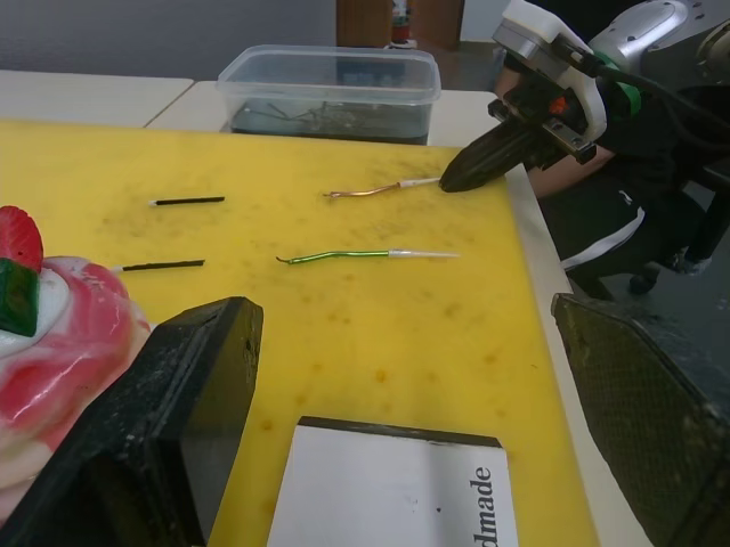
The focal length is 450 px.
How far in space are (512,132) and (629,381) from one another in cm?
28.3

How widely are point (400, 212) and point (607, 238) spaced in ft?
2.420

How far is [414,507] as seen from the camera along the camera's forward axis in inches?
6.07

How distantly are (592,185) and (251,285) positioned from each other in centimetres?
87.7

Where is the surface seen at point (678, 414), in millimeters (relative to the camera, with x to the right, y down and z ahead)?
(43, 19, 61)

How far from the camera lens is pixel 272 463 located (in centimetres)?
17.1

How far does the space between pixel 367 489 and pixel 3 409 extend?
111mm

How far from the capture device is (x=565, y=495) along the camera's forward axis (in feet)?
0.547

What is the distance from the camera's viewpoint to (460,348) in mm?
222

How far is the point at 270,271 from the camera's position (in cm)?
25.9

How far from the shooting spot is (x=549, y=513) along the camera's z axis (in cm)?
16.1

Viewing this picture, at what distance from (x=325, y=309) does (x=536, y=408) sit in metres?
0.112

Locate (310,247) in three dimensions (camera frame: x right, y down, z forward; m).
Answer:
(-0.035, -0.018, 0.278)

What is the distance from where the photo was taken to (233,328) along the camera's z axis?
78mm

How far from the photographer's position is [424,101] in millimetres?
383

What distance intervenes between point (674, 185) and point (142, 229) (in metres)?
1.023

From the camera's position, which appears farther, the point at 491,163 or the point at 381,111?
the point at 381,111

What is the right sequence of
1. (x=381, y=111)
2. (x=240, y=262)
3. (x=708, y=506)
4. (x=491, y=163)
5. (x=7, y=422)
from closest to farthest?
(x=708, y=506), (x=7, y=422), (x=240, y=262), (x=491, y=163), (x=381, y=111)

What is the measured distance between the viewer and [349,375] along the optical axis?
0.677 feet

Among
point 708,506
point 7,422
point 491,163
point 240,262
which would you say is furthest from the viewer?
point 491,163

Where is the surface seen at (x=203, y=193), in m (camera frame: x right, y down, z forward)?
(-0.118, -0.060, 0.322)

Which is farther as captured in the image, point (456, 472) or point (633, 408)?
point (456, 472)
